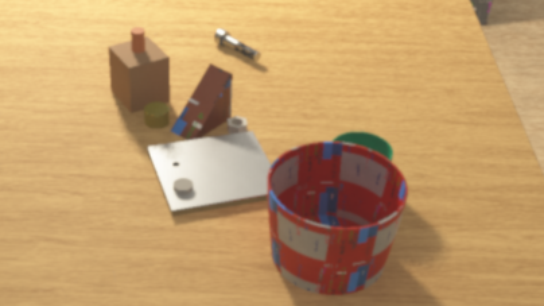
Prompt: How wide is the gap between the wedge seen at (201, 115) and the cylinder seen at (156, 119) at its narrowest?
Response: Roughly 0.01 meters.

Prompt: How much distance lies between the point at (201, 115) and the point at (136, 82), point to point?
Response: Roughly 0.10 meters.

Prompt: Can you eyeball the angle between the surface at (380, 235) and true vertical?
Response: Roughly 5 degrees.

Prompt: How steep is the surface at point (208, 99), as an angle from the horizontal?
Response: Roughly 43 degrees.

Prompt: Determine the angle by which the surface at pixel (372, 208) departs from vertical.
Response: Roughly 7 degrees.

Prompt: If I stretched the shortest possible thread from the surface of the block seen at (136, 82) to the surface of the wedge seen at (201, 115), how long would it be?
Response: Roughly 0.05 meters.

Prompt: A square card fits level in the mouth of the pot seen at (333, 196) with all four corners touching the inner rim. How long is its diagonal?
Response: Roughly 0.15 meters.

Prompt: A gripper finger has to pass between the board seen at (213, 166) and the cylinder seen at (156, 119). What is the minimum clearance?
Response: Roughly 0.05 meters.

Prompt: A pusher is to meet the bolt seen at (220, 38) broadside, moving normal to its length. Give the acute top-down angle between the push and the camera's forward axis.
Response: Roughly 44 degrees.

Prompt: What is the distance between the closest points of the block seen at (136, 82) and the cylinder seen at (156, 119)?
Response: Roughly 0.02 meters.

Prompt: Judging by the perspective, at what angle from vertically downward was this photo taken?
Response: Roughly 54 degrees.

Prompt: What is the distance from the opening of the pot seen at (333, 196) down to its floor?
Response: Roughly 0.10 meters.

